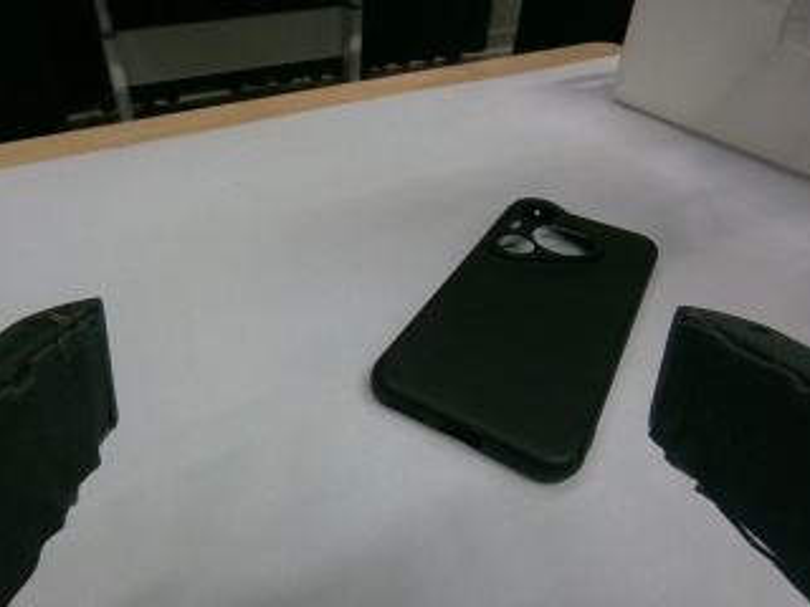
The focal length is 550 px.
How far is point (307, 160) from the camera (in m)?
0.356
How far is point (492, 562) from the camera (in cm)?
15.7
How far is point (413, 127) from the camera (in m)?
0.400
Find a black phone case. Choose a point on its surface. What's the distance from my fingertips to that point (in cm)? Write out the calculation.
Where the fingertips would meet: at (381, 335), depth ≈ 11.2 cm
Black phone case: at (520, 332), depth ≈ 21.8 cm
Ahead = object depth - fingertip depth = 21.8 - 11.2 = 10.6 cm
Right of the fingertips ≈ 6.5 cm
Down from the fingertips ≈ 0.5 cm
Straight-line distance = sqrt(ahead^2 + right^2 + down^2) = sqrt(10.6^2 + 6.5^2 + 0.5^2) = 12.4 cm
